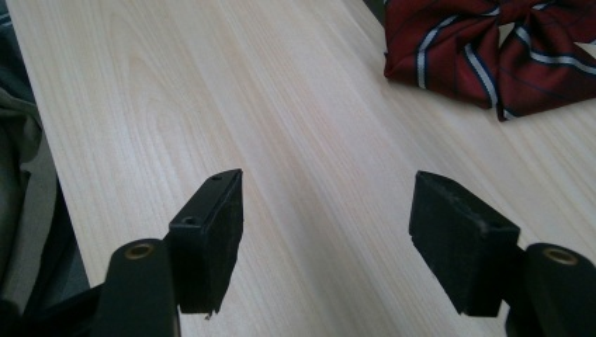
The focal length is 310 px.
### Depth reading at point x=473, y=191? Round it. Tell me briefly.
Close to 17 cm.

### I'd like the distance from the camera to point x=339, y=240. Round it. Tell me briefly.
Estimated at 17 cm.

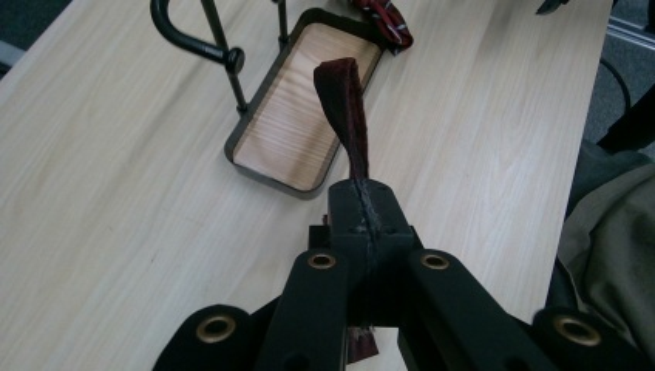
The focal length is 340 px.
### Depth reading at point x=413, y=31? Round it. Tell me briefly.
Close to 39 cm.

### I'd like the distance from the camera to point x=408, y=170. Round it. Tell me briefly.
Estimated at 34 cm.

